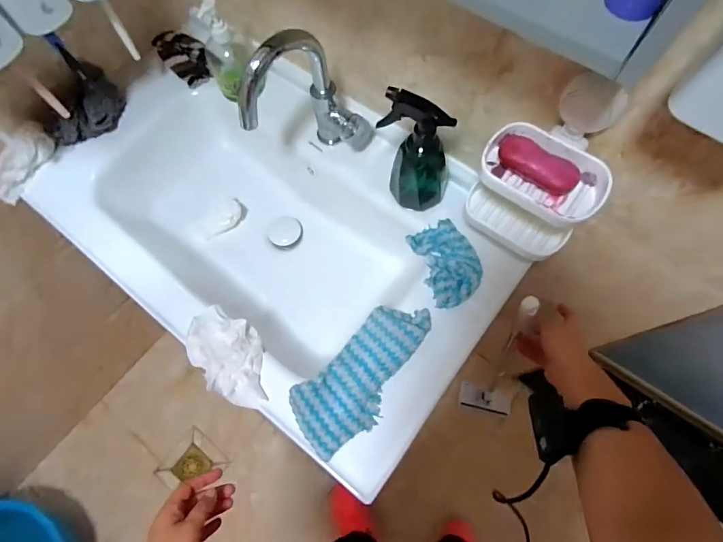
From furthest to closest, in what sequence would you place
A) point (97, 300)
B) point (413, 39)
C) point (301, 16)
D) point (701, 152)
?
point (97, 300), point (301, 16), point (413, 39), point (701, 152)

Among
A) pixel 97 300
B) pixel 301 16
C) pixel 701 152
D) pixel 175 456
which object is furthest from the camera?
pixel 175 456

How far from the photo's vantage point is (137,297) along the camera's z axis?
577 mm

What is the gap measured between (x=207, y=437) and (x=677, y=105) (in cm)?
129.1

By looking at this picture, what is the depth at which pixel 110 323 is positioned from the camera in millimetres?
1082

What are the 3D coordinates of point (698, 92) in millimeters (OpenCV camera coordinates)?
(241, -127, 286)

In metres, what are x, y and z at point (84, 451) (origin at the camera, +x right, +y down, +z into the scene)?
(-0.769, 0.501, 1.105)

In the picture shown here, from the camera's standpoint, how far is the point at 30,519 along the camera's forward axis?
89.9cm

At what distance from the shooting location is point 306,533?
1043 millimetres

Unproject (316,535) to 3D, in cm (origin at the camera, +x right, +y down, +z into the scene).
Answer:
(-11.8, 69.0, 104.1)

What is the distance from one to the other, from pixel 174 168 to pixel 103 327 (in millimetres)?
576

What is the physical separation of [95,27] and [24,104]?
6.42 inches

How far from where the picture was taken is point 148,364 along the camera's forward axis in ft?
4.094

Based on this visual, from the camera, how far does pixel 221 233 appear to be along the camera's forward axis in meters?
0.749

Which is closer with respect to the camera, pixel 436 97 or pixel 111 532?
pixel 436 97

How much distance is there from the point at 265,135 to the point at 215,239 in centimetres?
21.5

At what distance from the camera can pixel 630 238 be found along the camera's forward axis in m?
0.527

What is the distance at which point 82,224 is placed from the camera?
0.624 meters

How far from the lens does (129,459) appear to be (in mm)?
1126

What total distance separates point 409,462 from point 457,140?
2.871ft

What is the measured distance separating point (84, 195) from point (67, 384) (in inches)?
26.21

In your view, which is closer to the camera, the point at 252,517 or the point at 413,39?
the point at 413,39

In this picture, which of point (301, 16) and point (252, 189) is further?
point (252, 189)
